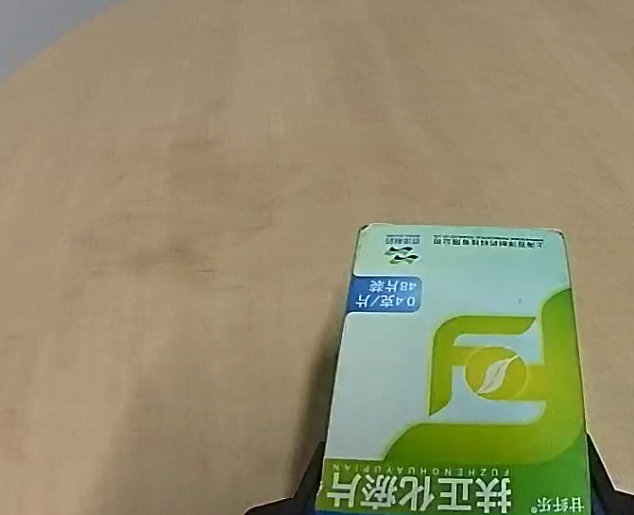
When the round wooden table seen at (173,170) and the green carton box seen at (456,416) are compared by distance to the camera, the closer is the green carton box.
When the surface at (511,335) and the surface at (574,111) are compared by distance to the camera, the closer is the surface at (511,335).
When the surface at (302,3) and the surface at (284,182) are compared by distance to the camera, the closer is the surface at (284,182).
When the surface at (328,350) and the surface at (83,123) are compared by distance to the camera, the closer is the surface at (328,350).
